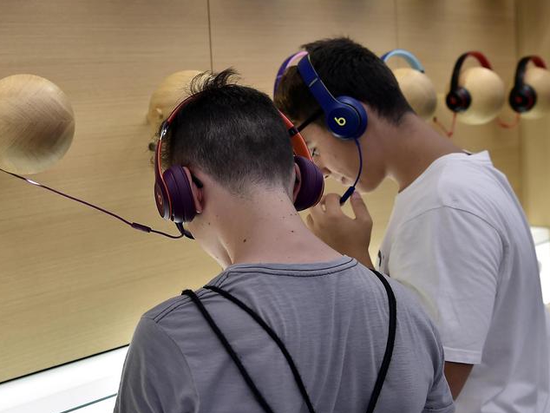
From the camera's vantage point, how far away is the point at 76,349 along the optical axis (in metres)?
1.27

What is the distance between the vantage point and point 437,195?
0.98 m

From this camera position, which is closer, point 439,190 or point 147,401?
point 147,401

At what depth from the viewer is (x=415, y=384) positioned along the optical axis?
26.1 inches

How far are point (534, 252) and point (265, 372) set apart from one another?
62cm

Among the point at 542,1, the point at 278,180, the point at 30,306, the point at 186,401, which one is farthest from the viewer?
the point at 542,1

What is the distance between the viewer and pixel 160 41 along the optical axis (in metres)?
1.34

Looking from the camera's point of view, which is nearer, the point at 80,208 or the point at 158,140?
the point at 158,140

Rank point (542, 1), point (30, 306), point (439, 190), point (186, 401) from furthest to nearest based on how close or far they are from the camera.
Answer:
point (542, 1), point (30, 306), point (439, 190), point (186, 401)

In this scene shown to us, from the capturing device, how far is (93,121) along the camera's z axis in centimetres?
125

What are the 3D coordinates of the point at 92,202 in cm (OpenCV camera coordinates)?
(-34, -1, 126)

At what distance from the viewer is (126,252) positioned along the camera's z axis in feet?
4.36

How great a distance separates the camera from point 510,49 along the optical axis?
2188 mm

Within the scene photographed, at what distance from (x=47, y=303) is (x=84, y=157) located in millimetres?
274

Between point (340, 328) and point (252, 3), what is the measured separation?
1052 millimetres

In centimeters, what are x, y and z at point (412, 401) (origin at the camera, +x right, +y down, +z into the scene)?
(14, 19, 66)

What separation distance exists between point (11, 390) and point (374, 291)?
0.78 metres

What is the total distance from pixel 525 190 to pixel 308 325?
1.84m

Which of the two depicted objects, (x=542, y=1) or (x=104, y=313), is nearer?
(x=104, y=313)

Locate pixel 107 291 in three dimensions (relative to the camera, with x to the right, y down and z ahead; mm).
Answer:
(-326, 166, 1303)

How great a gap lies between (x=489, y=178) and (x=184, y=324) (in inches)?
24.6

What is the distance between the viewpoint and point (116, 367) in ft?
4.00

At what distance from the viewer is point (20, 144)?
3.16ft
